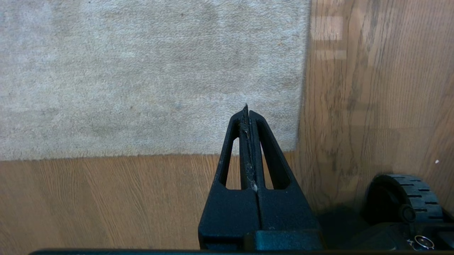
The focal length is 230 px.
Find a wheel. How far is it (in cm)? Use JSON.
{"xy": [399, 193], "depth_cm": 43.7}
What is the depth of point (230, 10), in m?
0.397
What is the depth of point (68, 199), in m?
0.582
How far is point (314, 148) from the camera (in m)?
0.505
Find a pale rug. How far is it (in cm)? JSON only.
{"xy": [131, 74], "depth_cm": 44.4}
